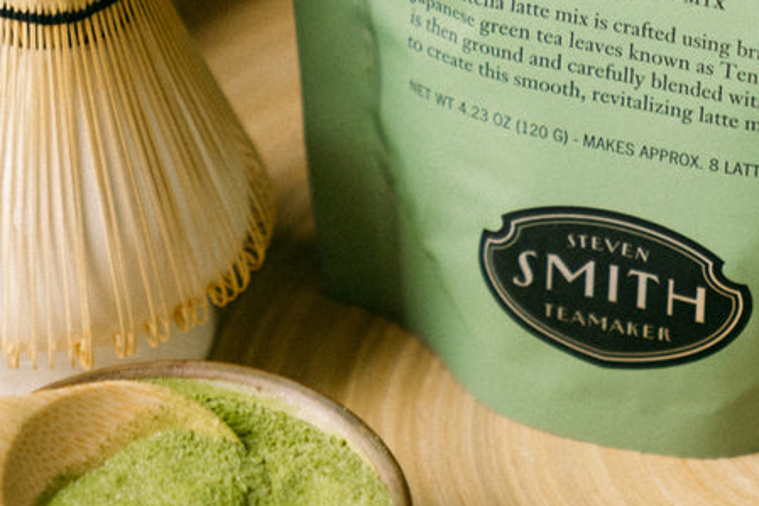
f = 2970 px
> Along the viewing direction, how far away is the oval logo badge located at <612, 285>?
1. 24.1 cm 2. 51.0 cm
2.
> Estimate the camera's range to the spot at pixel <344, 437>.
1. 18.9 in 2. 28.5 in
1.
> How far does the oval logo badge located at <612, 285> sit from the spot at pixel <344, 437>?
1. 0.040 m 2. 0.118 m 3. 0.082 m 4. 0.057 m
4.
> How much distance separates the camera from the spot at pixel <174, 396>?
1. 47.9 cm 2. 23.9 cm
1.
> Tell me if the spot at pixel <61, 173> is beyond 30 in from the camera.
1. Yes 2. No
2.
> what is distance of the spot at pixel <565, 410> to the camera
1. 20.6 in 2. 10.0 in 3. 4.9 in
1.
